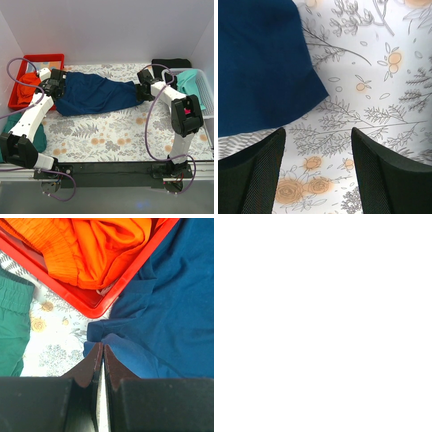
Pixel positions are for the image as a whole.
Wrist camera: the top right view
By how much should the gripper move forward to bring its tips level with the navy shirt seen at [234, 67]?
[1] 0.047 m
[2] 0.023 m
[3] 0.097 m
1
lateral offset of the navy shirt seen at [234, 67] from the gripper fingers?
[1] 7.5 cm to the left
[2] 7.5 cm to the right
1
